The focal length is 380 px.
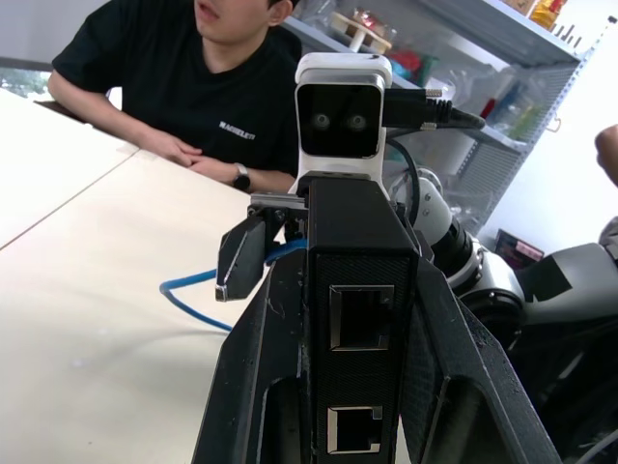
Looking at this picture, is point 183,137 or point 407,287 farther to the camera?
point 183,137

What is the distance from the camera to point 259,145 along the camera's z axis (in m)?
0.871

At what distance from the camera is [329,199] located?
0.097 meters

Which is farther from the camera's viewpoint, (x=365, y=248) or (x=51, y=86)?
(x=51, y=86)

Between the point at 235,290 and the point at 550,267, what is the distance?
317 millimetres

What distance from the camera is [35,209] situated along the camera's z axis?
0.379 metres

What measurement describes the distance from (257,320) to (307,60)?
141 mm

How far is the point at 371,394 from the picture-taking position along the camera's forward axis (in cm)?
7.8

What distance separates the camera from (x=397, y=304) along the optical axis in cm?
7.3

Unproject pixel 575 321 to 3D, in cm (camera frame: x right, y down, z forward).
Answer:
(21.3, 7.0, 30.0)

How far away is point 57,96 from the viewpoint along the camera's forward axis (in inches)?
31.78

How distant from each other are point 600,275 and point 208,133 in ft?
2.490

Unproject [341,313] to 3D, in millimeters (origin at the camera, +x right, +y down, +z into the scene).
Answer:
(6, 15, 72)

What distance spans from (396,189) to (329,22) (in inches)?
51.56

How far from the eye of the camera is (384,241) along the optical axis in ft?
0.239

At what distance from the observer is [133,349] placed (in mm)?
286

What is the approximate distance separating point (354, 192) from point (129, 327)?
0.871 feet

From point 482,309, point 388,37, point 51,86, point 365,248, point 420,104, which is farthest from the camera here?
point 388,37

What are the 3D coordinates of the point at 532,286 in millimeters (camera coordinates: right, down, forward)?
(200, 48, 338)

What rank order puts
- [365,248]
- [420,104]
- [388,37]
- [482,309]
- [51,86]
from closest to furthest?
[365,248] → [420,104] → [482,309] → [51,86] → [388,37]

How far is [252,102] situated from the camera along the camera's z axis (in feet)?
2.780

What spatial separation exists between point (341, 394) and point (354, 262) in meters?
0.029

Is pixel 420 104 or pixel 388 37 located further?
pixel 388 37
